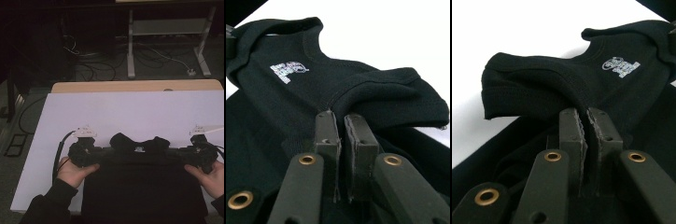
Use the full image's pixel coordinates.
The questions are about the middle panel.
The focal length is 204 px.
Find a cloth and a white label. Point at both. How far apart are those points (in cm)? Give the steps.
Cloth: pixel (362, 93), depth ~ 10.3 cm
White label: pixel (290, 71), depth ~ 16.1 cm
Offset in the image plane ~ 5.0 cm
Depth offset = 16.1 - 10.3 = 5.8 cm
Distance = sqrt(offset in the image plane**2 + depth offset**2) = sqrt(5.0**2 + 5.8**2) = 7.7 cm
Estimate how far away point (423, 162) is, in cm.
16.6
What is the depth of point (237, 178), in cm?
23.4
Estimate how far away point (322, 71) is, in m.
0.151
